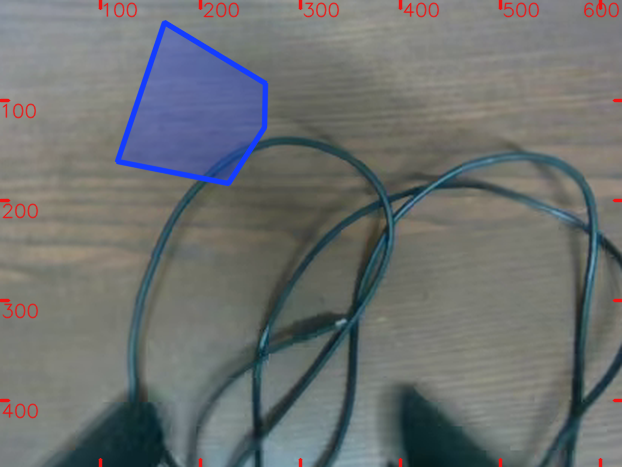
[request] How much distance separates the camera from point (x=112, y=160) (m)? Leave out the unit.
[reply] 0.323
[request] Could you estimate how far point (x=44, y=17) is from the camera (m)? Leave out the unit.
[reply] 0.353
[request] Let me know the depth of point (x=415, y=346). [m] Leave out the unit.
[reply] 0.302
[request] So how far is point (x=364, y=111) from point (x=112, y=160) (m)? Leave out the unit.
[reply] 0.177
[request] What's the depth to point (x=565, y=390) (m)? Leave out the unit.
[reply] 0.302
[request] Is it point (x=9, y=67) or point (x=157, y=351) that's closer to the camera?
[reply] point (x=157, y=351)
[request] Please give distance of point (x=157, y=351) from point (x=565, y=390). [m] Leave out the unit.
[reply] 0.244
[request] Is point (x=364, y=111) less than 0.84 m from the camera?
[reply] Yes
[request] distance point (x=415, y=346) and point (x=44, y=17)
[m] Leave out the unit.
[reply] 0.355
